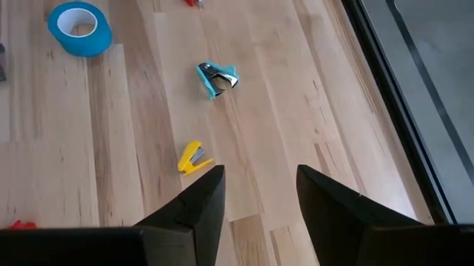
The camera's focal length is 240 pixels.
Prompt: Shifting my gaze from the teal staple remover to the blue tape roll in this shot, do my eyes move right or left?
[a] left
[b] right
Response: a

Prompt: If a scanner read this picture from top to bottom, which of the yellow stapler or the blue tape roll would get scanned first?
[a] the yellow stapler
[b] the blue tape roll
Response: b

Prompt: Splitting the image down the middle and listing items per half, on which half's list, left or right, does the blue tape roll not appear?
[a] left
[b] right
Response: b

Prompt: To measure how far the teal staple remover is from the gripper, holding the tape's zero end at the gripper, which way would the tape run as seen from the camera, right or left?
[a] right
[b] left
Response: b

